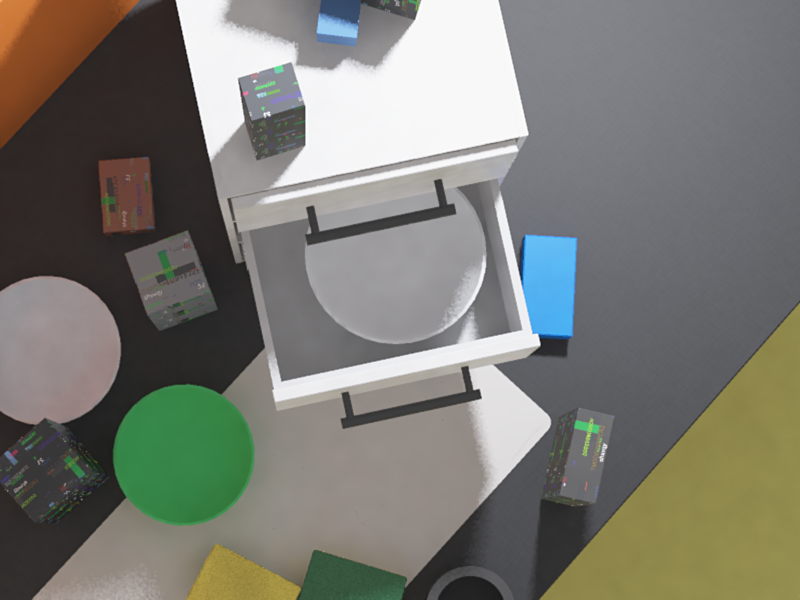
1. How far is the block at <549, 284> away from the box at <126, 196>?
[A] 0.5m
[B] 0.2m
[A] 0.5m
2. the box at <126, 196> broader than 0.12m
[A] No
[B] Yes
[A] No
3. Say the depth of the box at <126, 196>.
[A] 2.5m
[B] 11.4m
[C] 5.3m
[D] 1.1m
[A] 2.5m
